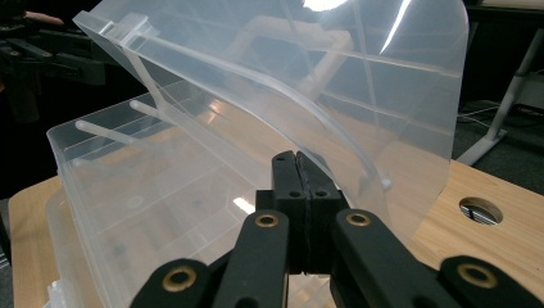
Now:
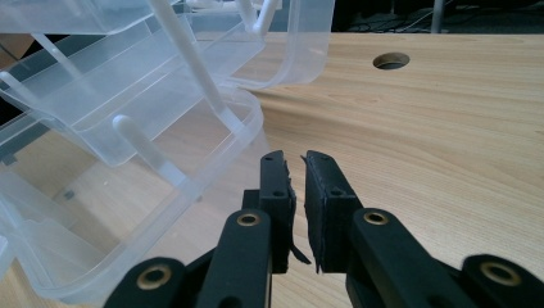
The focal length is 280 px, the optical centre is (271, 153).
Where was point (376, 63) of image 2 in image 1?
[461, 203]
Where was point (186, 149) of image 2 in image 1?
hidden
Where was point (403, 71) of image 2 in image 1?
[496, 231]
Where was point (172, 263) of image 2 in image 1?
on the gripper
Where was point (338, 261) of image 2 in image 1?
on the gripper
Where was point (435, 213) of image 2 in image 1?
out of view
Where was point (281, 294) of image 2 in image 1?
out of view
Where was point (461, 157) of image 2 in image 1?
out of view
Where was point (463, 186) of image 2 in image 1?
out of view
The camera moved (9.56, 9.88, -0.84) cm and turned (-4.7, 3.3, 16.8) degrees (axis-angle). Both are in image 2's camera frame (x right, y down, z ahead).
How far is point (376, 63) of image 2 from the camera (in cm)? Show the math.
Match in image 1: (461, 203)
Lens distortion: small
Without the rotation = (461, 203) rotated by (4.7, -3.3, -16.8) degrees = (441, 126)
Parallax in x = 441 - 376 = 65 px
Pixels from centre = 441 - 271 = 170 px
Depth = (focal length * move right - pixels from centre * move ahead) / parallax = (280 * 9.56 - 170 * (-0.84)) / 65 = (2676.8 - (-142.8)) / 65 = 2819.6 / 65 = 43.4 cm
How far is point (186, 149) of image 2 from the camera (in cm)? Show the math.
Match in image 1: hidden, so can't triangulate
Depth ≈ 37.7 cm
